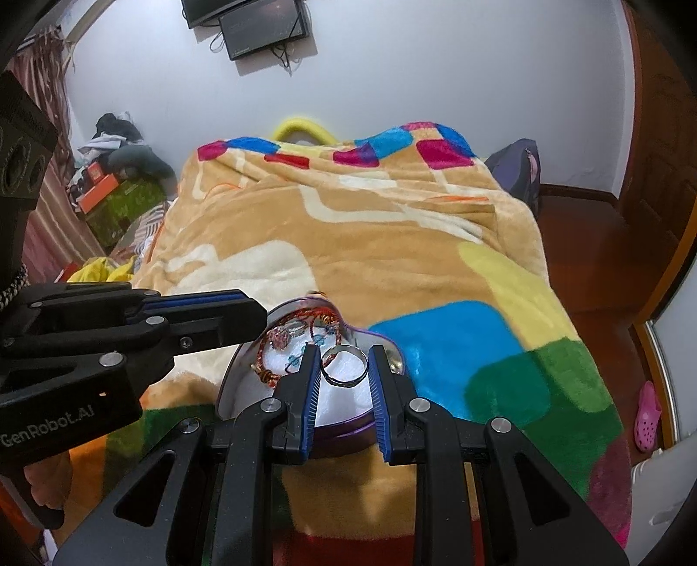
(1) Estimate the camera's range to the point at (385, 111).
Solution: 108.5 centimetres
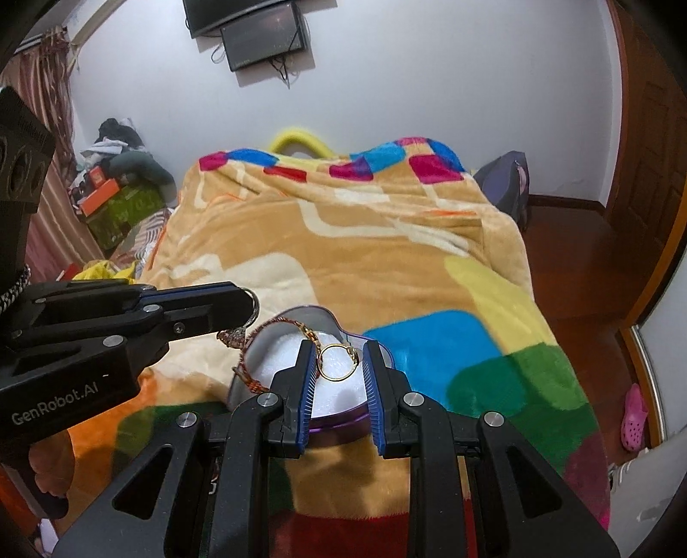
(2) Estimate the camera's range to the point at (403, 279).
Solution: 23.6 centimetres
